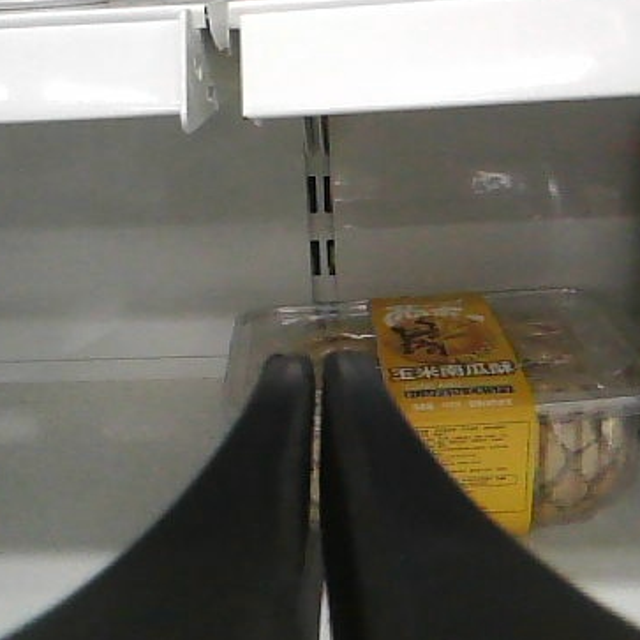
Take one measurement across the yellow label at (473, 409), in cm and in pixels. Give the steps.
Real span: about 14.7 cm
Opposite edges: (411, 299), (531, 512)
Span in pixels = sqrt((531 - 411)^2 + (512 - 299)^2) = 244 px
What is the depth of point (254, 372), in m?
0.494
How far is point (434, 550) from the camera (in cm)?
7.1
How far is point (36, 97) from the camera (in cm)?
26.2
